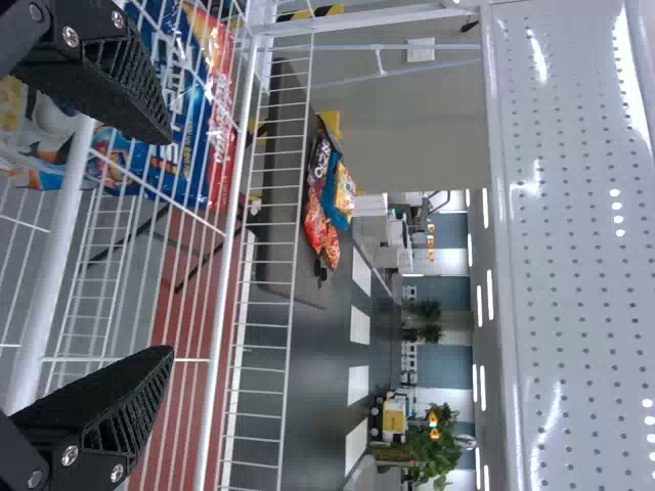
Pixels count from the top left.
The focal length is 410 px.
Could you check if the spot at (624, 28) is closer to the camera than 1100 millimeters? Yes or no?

yes

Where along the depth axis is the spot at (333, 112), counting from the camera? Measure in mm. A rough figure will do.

about 1815 millimeters

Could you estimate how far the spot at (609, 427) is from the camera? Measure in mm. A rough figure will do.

about 384 millimeters

